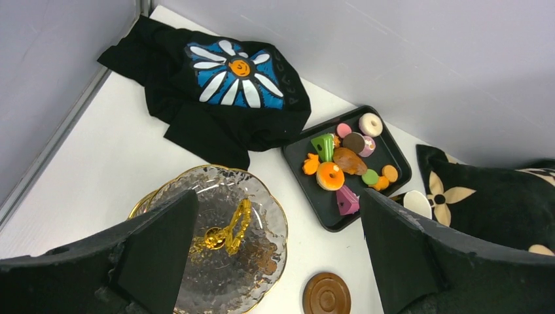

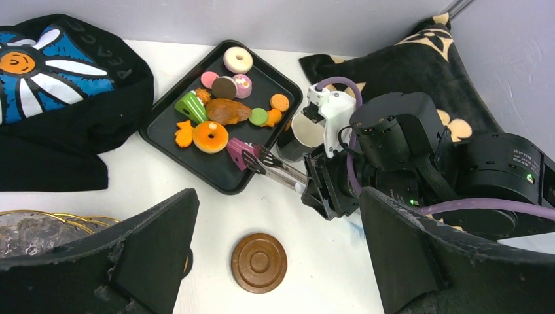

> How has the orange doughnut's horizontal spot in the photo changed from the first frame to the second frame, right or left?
left
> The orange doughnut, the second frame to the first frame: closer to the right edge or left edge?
right edge
